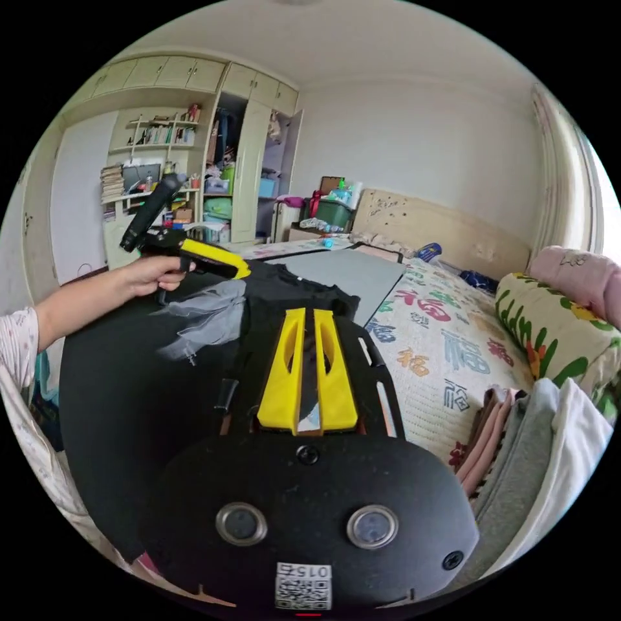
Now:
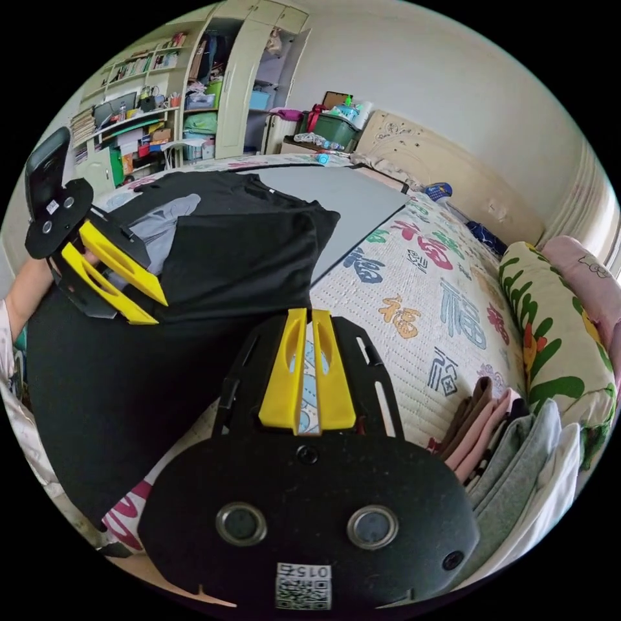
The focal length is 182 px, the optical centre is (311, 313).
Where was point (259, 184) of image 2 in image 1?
[287, 272]
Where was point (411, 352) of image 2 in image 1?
[426, 385]
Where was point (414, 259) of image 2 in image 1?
[417, 319]
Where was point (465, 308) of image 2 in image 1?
[466, 347]
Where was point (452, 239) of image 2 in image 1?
[448, 294]
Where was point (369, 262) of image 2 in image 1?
[383, 327]
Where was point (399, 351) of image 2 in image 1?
[417, 385]
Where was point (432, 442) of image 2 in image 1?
[458, 445]
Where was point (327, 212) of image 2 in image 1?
[349, 296]
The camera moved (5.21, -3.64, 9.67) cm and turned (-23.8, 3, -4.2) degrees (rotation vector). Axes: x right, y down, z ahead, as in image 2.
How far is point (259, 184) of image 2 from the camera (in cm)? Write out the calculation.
In image 1: (287, 272)
Lens distortion: too large to triangulate
Depth by eye ~ 42.0 cm
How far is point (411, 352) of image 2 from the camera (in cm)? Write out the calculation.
In image 1: (426, 385)
Lens distortion: too large to triangulate
Depth by eye ~ 23.5 cm
